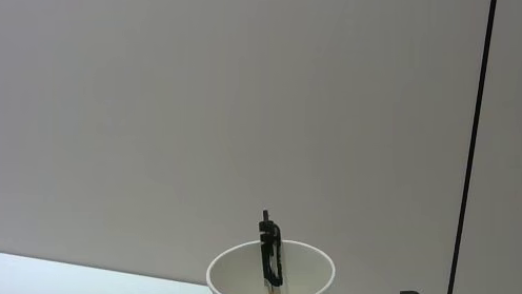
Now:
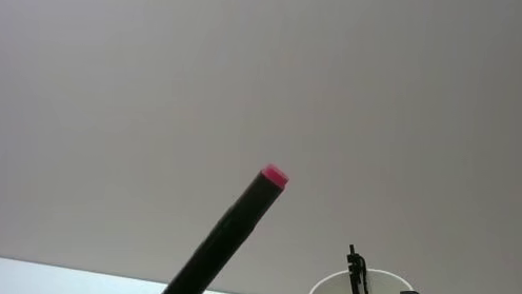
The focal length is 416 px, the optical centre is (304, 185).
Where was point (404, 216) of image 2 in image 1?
[327, 187]
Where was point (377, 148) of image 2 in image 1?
[303, 105]
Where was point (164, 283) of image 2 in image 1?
[41, 259]
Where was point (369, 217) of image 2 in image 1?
[289, 186]
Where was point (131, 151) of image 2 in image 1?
[3, 91]
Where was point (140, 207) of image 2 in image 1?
[13, 163]
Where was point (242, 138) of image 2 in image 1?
[146, 84]
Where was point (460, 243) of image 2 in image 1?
[385, 220]
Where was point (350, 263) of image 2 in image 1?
[263, 232]
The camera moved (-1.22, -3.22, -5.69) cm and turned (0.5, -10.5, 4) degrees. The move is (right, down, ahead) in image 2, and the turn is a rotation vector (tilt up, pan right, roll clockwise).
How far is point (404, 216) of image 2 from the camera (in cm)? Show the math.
In image 1: (327, 187)
Lens distortion: small
Without the rotation = (327, 187) rotated by (-0.5, 10.5, -4) degrees = (405, 186)
Disparity in y = 186 - 216 = -30 px
Pixels from centre = 186 - 185 = 1 px
Depth = (focal length * move down - pixels from centre * move ahead) / disparity = (416 * (-3.22) - 1 * (-5.69)) / (-30) = (-1339.52 - (-5.69)) / (-30) = -1333.83 / (-30) = 44.5 cm
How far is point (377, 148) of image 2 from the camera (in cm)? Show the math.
In image 1: (303, 105)
Lens distortion: small
Without the rotation = (303, 105) rotated by (-0.5, 10.5, -4) degrees = (374, 105)
Disparity in y = 105 - 148 = -43 px
Pixels from centre = 105 - 185 = -80 px
Depth = (focal length * move down - pixels from centre * move ahead) / disparity = (416 * (-3.22) - (-80) * (-5.69)) / (-43) = (-1339.52 - 455.2) / (-43) = -1794.72 / (-43) = 41.7 cm
